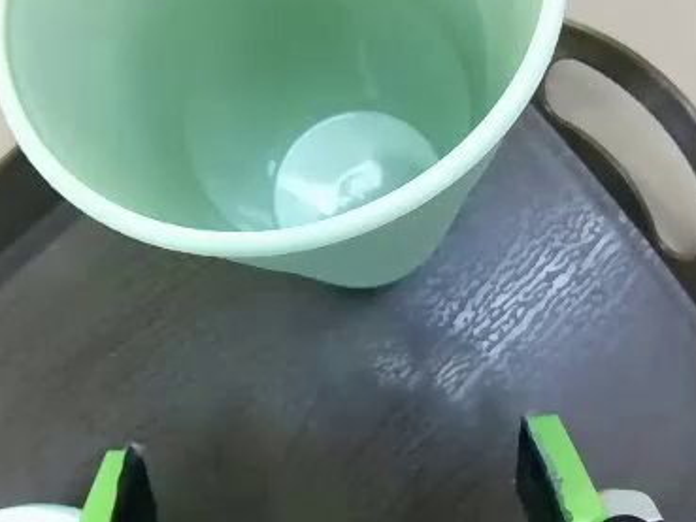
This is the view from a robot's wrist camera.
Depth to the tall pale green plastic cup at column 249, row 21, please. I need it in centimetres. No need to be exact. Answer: Somewhere near 17 centimetres.
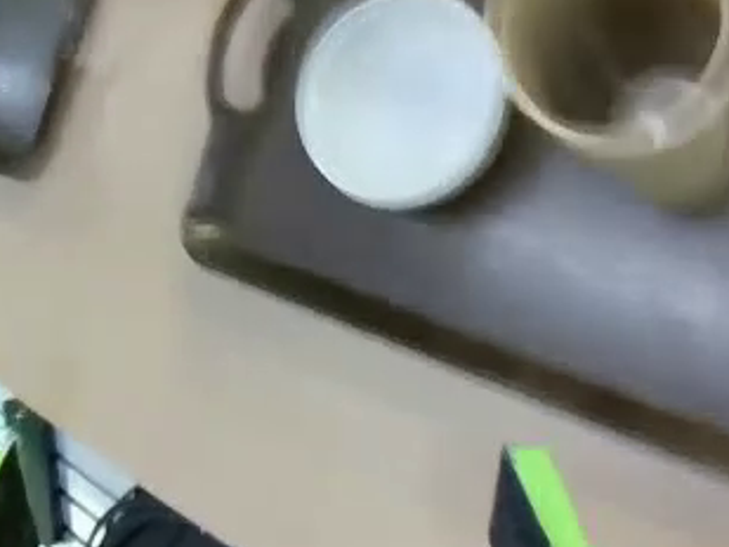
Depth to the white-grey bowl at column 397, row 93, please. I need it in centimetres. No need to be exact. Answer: Somewhere near 46 centimetres.
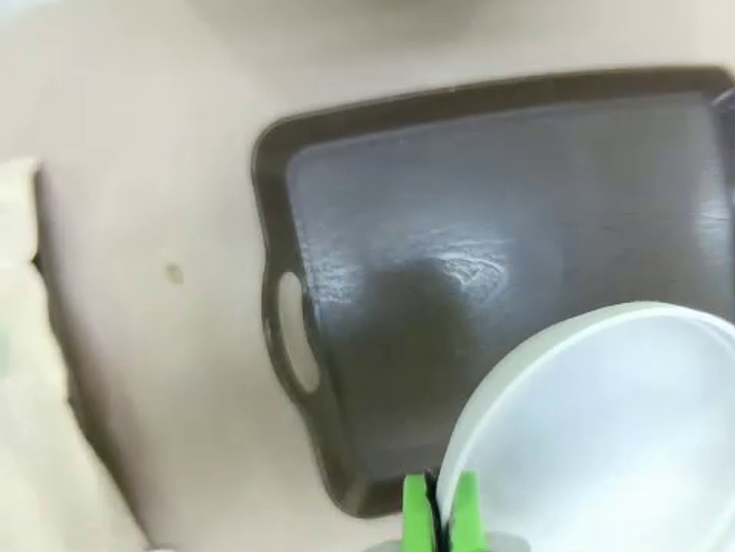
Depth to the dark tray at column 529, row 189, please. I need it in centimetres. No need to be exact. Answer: Somewhere near 41 centimetres.
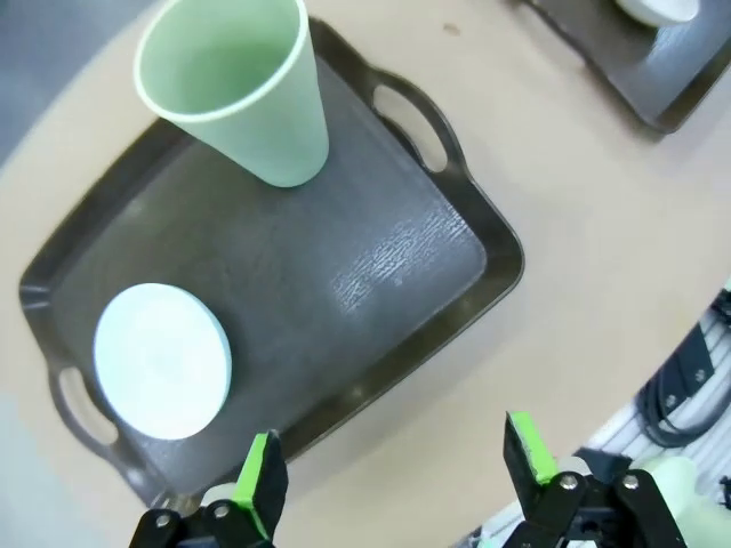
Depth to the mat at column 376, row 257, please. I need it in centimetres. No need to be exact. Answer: Somewhere near 32 centimetres.
